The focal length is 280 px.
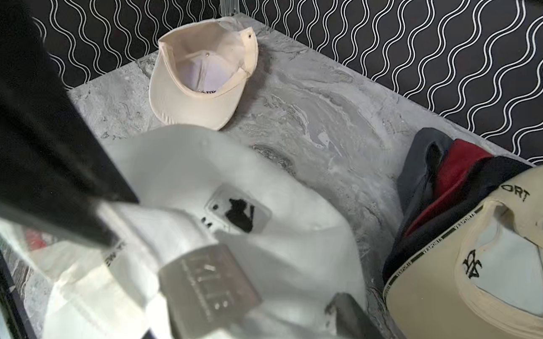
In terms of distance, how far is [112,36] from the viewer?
0.67m

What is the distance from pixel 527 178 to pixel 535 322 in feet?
0.49

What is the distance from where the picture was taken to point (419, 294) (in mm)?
319

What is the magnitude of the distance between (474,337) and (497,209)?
0.14 metres

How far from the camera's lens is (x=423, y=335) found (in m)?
0.34

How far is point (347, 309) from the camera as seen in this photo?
0.09m

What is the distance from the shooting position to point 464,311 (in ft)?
1.07

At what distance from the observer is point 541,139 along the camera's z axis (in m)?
0.53

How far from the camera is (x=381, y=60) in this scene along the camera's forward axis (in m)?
0.66

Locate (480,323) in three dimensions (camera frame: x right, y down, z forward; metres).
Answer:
(0.228, 0.155, 0.327)

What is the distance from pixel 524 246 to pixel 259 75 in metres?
0.54

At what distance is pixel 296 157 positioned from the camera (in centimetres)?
51.8

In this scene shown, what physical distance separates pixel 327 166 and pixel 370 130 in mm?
133

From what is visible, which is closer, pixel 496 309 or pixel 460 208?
pixel 460 208

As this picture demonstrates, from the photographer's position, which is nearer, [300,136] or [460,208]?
[460,208]

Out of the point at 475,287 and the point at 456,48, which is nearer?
the point at 475,287

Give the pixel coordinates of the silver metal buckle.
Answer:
[208, 291]

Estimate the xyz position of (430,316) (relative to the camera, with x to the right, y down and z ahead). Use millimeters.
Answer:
(177, 152, 332)
